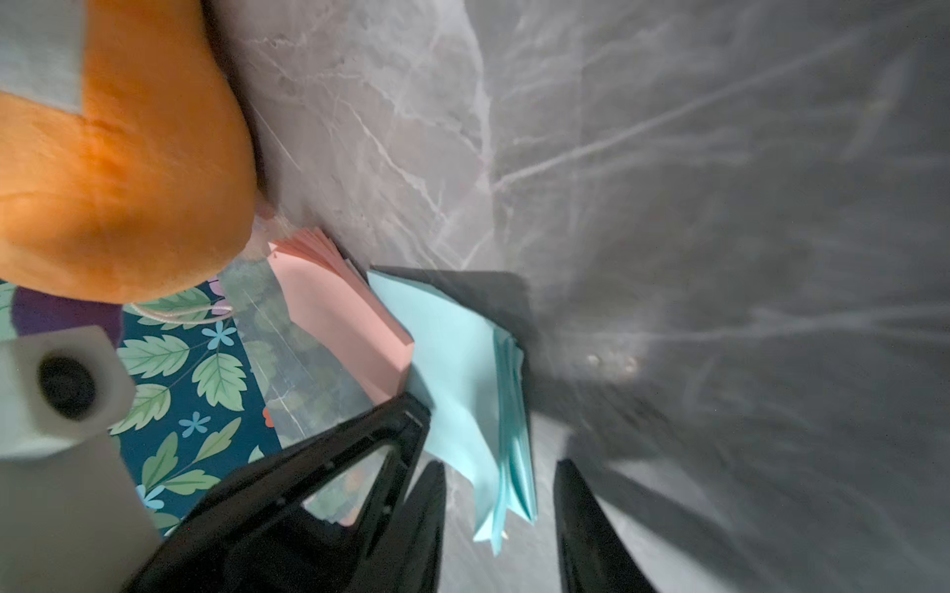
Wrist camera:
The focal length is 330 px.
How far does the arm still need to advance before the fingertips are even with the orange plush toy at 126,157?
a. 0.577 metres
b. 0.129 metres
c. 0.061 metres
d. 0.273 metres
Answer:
c
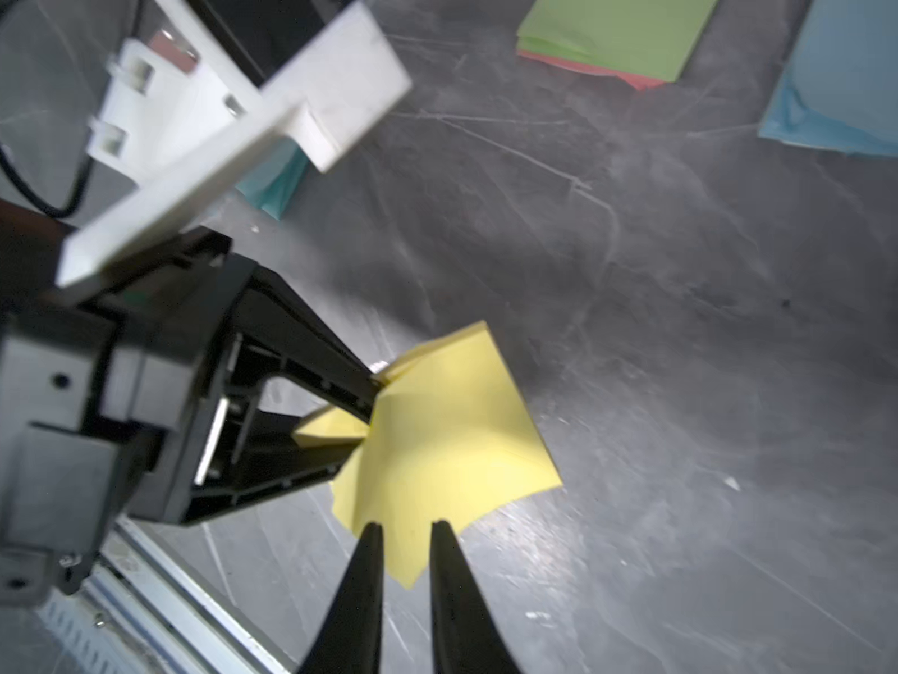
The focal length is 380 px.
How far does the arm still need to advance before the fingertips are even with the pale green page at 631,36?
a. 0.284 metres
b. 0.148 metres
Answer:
b
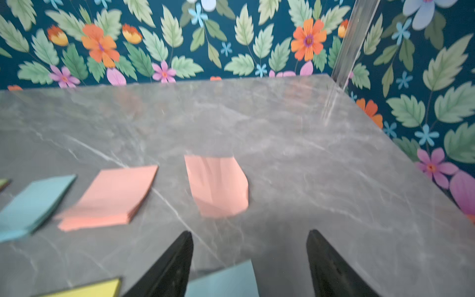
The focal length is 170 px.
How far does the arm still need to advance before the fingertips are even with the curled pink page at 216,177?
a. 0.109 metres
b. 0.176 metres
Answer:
a
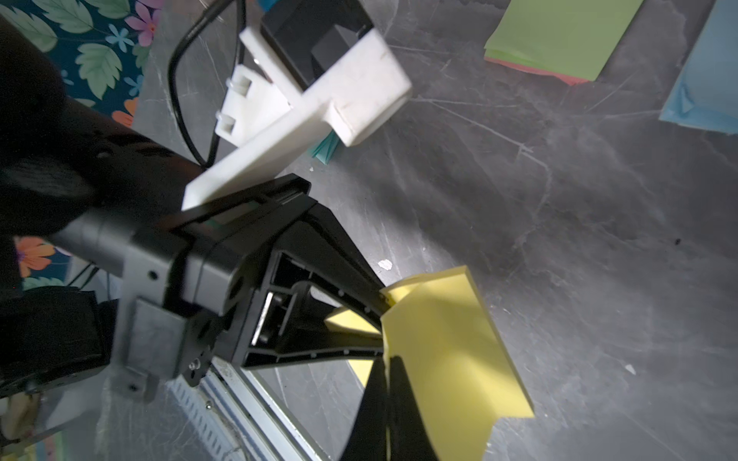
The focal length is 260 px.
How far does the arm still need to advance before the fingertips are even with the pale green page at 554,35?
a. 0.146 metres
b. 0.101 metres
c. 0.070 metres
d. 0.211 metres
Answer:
a
